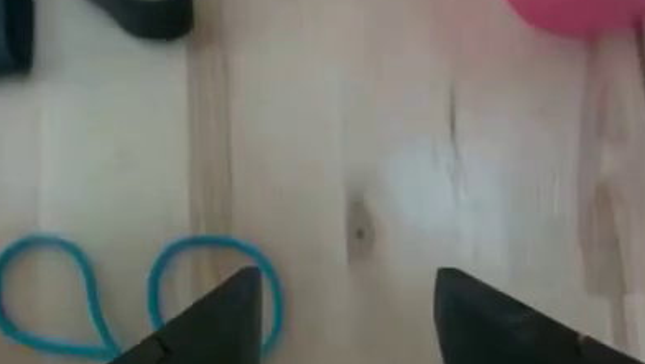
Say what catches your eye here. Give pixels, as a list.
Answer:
- blue rubber band (153,290)

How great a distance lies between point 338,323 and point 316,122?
5.7 cm

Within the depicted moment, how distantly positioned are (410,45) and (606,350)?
106mm

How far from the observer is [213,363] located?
6.7 centimetres

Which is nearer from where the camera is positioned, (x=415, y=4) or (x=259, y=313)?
(x=259, y=313)

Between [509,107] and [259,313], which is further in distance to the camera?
[509,107]

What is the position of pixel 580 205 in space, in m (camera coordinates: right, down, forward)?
(0.072, 0.007, 0.151)

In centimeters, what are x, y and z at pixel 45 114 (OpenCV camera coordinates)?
(-8.1, -2.0, 15.3)

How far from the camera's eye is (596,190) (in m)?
0.151

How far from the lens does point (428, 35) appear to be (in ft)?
0.513

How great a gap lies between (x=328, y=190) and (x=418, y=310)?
4.2cm

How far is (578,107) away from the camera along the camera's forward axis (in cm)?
15.4

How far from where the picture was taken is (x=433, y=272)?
148 mm

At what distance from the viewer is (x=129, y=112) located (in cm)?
15.3

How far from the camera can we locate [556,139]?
0.153 m

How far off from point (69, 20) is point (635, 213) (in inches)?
6.77

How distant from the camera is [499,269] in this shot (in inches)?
5.85

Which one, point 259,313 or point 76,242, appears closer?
point 259,313
